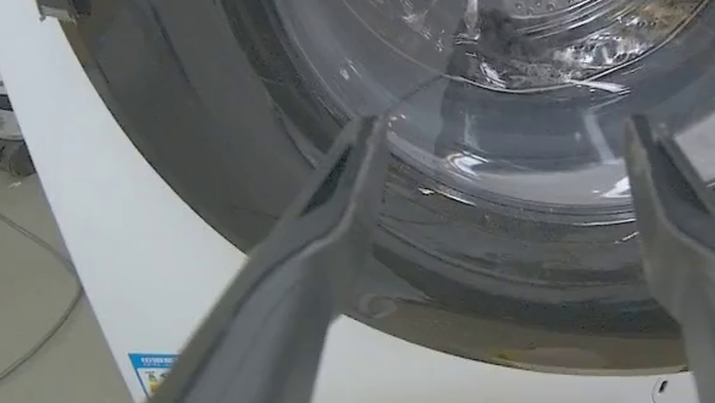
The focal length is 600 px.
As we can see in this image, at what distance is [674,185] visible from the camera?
0.080 metres

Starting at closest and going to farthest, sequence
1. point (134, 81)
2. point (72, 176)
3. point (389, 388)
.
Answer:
point (134, 81) < point (72, 176) < point (389, 388)

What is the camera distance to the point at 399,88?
36.9 centimetres

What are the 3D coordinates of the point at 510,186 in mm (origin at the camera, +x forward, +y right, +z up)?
(370, 93, 8)

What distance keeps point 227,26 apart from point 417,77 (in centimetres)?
11.4

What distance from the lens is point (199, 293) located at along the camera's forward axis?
47.4 cm

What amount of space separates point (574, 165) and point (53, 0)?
0.287 m

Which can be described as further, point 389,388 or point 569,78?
point 389,388

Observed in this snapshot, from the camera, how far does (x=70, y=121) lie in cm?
39.0

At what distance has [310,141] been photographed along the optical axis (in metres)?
0.353

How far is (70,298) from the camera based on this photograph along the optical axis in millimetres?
781

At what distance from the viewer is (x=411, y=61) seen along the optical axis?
14.27 inches

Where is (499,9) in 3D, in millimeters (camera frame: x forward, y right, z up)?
(346, 83, 116)

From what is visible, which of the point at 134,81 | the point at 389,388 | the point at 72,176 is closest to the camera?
the point at 134,81

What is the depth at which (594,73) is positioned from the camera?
355 millimetres

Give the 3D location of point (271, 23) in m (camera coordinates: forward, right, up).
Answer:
(0.327, -0.047, 0.094)

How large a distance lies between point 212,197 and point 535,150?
0.626 feet

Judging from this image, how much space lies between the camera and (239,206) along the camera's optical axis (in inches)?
14.61

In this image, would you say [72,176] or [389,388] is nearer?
[72,176]

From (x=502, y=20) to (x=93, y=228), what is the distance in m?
0.298

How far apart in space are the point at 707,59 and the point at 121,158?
0.367 metres

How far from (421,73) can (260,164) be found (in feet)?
0.349

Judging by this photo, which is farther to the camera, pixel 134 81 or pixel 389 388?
pixel 389 388
